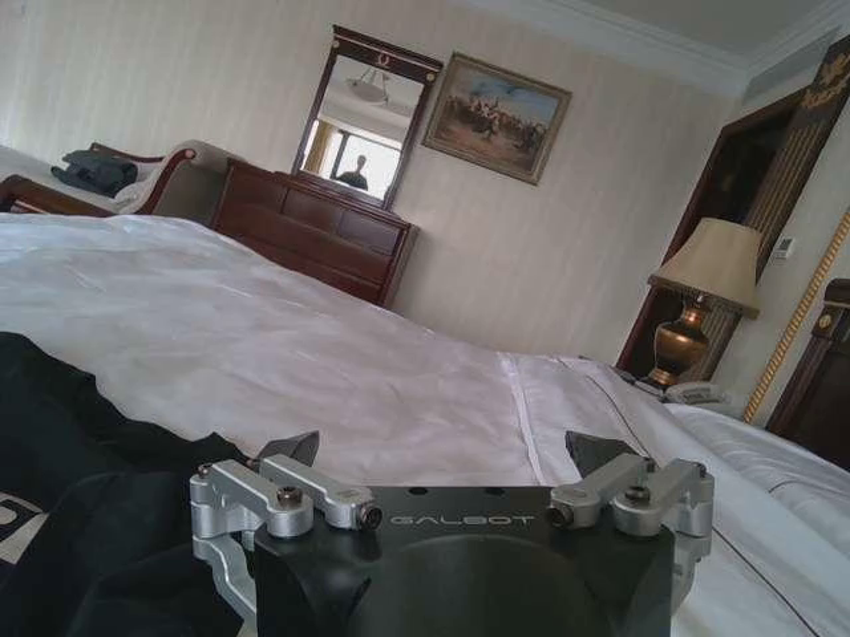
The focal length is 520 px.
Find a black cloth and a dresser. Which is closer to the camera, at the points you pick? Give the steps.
Black cloth: at (110, 569), depth ≈ 29.6 cm
Dresser: at (343, 242), depth ≈ 306.7 cm
Depths: 29.6 < 306.7
Closer: black cloth
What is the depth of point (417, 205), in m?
3.48
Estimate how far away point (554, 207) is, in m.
3.39
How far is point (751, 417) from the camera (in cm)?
188.8
